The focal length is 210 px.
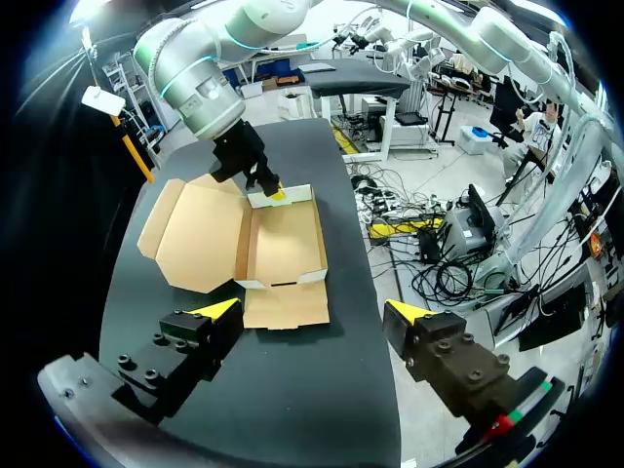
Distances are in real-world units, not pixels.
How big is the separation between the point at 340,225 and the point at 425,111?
197.1 centimetres

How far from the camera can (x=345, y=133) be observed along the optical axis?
6.351 ft

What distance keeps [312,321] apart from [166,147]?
3594 mm

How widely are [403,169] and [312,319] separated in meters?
1.68

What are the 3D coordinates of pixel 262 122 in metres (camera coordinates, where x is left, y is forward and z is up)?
(0.677, 2.421, 1.418)

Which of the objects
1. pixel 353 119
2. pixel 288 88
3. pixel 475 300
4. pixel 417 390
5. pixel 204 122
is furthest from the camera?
pixel 288 88

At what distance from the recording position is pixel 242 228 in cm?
38.3

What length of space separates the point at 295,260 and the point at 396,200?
1.19m

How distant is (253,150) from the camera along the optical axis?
1.035 feet

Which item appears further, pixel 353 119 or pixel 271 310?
pixel 353 119

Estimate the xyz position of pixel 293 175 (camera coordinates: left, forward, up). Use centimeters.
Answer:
(4.9, 50.3, 13.5)

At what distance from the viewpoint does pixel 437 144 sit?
5.666ft

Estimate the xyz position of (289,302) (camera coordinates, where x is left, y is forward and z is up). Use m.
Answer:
(0.040, 0.318, -0.120)

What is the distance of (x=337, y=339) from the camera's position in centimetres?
27.9

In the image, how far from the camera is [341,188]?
0.46 meters

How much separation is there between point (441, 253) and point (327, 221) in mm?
941

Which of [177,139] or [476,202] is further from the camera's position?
[177,139]

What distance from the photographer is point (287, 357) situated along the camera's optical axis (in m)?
0.27

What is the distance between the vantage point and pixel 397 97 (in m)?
1.14

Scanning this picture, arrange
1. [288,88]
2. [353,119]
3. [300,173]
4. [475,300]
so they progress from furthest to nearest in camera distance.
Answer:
[288,88], [353,119], [475,300], [300,173]

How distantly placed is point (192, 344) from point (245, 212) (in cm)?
36.6

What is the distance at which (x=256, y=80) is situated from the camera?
3.35 meters
